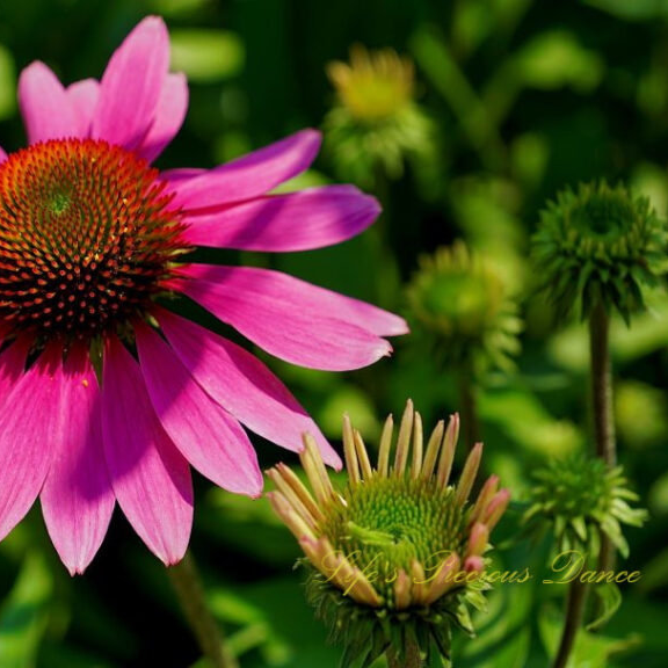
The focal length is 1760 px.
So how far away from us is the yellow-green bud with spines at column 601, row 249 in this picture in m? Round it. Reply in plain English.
Its depth is about 0.30 metres.

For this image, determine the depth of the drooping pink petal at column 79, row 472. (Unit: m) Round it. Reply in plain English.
0.28 metres.

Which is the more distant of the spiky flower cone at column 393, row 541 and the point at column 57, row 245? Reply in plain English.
Looks like the point at column 57, row 245.

